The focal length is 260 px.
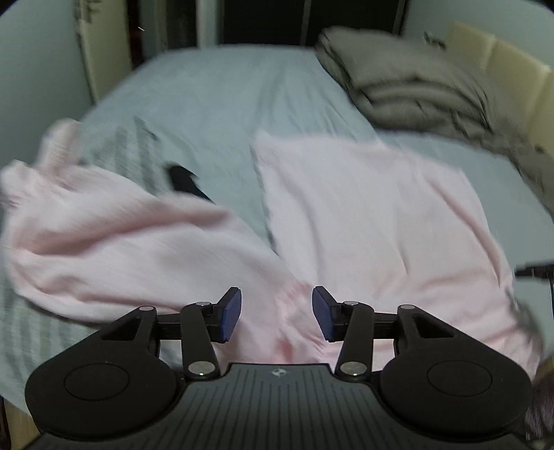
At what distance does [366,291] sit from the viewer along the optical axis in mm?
276

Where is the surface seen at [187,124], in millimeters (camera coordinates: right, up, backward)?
(-210, 244, -540)

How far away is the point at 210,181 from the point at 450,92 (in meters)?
0.785

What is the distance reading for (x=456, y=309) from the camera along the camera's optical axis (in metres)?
0.257

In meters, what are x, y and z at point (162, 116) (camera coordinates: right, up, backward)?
(-0.294, 0.290, -0.569)

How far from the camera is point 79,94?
1.258 m

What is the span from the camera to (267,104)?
63.6 cm

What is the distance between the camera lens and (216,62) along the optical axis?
909mm

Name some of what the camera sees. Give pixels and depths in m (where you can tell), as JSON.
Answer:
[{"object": "pale pink garment", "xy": [374, 215], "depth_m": 0.366}, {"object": "rumpled olive-grey duvet", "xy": [409, 87], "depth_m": 0.603}, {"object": "striped grey garment", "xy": [128, 152]}, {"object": "bed", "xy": [222, 100], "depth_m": 0.635}]

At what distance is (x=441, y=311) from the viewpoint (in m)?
0.256

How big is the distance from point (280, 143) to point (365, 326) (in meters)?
0.438

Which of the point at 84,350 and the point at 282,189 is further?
the point at 282,189

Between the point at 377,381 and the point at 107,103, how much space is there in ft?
3.146

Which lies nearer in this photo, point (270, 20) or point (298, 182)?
point (298, 182)

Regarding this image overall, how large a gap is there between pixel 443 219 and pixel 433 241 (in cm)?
7.2

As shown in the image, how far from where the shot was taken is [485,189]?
1.706 ft

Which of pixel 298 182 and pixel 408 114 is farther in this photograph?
pixel 408 114

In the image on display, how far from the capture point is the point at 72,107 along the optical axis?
1.228m
